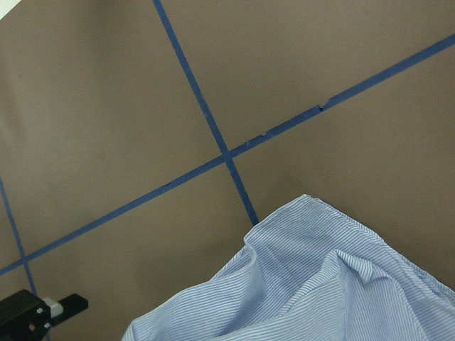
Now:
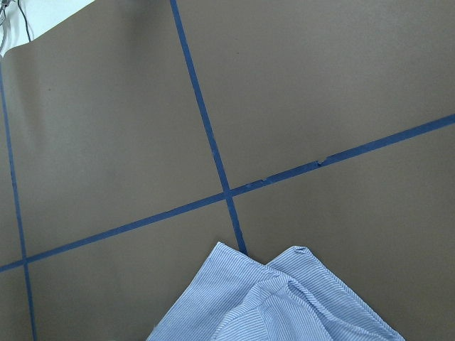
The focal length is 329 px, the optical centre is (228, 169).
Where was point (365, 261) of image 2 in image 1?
[382, 202]
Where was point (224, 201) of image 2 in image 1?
[224, 164]
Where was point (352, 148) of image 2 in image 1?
[354, 85]
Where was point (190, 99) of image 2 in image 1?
[172, 61]
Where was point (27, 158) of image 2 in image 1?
[8, 153]
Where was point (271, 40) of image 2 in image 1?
out of view
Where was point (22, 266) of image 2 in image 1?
[22, 266]
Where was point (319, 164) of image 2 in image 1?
[321, 108]
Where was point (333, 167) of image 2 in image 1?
[336, 108]
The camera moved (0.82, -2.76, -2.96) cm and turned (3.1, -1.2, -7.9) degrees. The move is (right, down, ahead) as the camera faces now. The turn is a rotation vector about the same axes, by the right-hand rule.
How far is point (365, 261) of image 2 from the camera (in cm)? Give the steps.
Match in image 1: (382, 202)
Lens distortion: small
With the camera's turn undone = (382, 202) rotated by (-3.1, 1.2, 7.9) degrees = (384, 242)
Parallax in x = 384 - 365 = 19 px
Pixels from centre = 384 - 228 = 156 px
Depth = (focal length · move right - pixels from centre · move ahead) / parallax = (329 · 0.82 - 156 · (-2.96)) / 19 = (269.78 - (-461.76)) / 19 = 731.54 / 19 = 38.5 cm
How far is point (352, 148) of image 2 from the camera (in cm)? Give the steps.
Match in image 1: (354, 85)
Lens distortion: small
With the camera's turn undone = (354, 85) rotated by (-3.1, 1.2, 7.9) degrees = (370, 121)
Parallax in y = 121 - 148 = -27 px
Pixels from centre = 121 - 169 = -48 px
Depth = (focal length · move down - pixels from centre · move ahead) / parallax = (329 · (-2.76) - (-48) · (-2.96)) / (-27) = (-908.04 - 142.08) / (-27) = -1050.12 / (-27) = 38.9 cm
